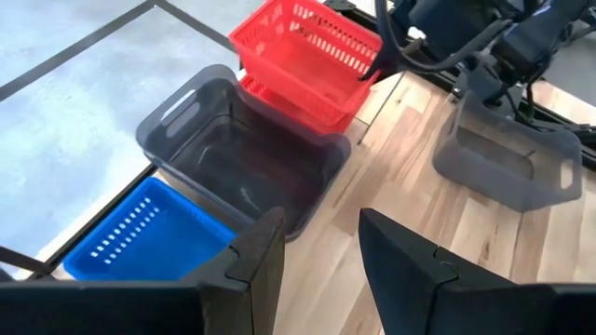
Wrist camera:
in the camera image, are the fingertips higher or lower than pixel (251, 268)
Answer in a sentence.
In the camera image, the fingertips appear higher than pixel (251, 268).
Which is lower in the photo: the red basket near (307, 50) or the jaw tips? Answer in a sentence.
In the photo, the jaw tips appear lower than the red basket near (307, 50).
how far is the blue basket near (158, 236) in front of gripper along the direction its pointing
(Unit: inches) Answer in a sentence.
Counting only the direction the gripper points, the blue basket near (158, 236) is ahead of the jaw tips by 8.2 inches.
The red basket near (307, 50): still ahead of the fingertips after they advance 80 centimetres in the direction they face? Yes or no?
No.
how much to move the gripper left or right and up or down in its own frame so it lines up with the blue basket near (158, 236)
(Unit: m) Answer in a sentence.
It's 0.177 metres to the left and 0.138 metres down in the gripper's frame.
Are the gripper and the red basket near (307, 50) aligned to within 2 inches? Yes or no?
No.
